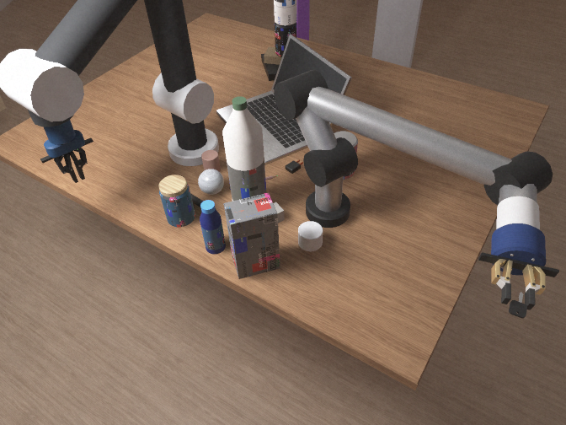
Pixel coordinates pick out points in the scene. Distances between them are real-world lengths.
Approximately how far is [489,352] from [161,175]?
54.05 inches

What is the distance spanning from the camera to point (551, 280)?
80.34 inches

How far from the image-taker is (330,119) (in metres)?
1.031

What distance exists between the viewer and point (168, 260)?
7.109ft

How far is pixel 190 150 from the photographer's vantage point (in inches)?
52.54

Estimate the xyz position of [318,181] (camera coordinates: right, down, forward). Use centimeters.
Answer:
(8.0, -6.9, 107.6)

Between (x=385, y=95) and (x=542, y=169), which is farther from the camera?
(x=385, y=95)

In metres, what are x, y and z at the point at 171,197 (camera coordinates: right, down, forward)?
(-0.258, -0.034, 1.107)

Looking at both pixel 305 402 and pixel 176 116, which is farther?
pixel 305 402

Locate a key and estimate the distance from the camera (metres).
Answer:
(518, 307), 0.779 metres

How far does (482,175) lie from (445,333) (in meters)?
1.115

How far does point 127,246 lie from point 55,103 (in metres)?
1.395

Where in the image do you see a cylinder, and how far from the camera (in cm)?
[310,236], 109.1 cm

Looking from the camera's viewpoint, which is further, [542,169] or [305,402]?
[305,402]

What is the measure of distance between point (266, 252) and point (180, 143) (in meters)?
0.475

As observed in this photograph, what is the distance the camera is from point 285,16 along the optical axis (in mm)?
1535

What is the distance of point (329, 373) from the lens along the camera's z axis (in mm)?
1778

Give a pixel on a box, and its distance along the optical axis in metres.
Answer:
(253,234), 0.979 metres

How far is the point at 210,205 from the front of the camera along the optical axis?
1034 millimetres

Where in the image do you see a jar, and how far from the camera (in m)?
(177, 201), 1.112 m

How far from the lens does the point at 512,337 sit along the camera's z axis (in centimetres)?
186.0
